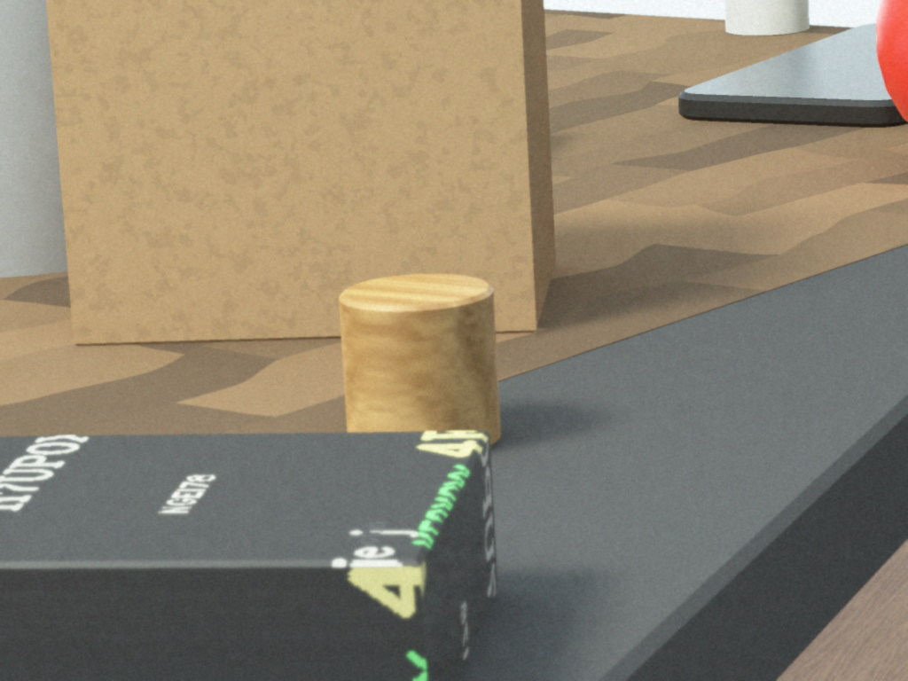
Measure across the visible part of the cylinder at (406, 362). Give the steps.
Real size ~ 3.0 cm
Edges: (343, 365), (495, 358)
Size in the image = sqrt((495 - 343)**2 + (365 - 358)**2) = 152 px
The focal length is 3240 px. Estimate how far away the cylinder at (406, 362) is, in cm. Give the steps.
Distance = focal length * real size / size in the image = 3240 * 3.0 / 152 = 63.9 cm
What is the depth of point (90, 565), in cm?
47.4
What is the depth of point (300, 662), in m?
0.473
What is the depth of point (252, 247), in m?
0.725
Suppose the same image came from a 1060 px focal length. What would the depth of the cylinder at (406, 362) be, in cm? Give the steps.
Distance = focal length * real size / size in the image = 1060 * 3.0 / 152 = 20.9 cm
